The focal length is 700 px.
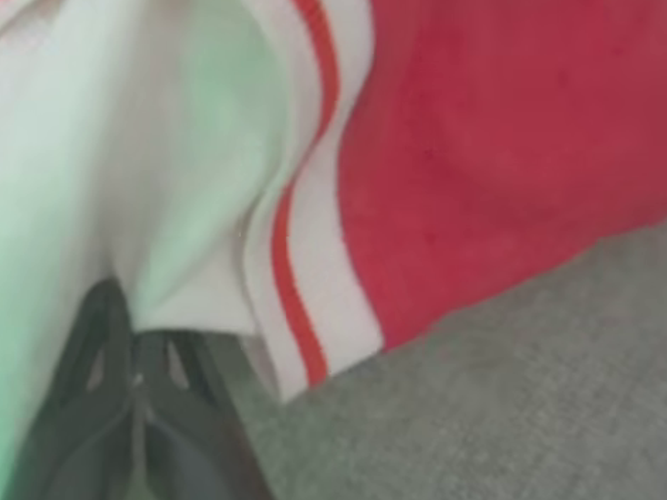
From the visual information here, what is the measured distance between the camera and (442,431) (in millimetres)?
133

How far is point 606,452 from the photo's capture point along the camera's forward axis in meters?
0.14

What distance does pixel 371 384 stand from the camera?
13.4 cm

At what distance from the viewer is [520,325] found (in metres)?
0.14

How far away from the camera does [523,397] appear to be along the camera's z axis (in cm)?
13.6

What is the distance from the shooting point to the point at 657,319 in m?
0.14

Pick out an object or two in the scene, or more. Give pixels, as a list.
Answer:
- sleeve [38, 173]
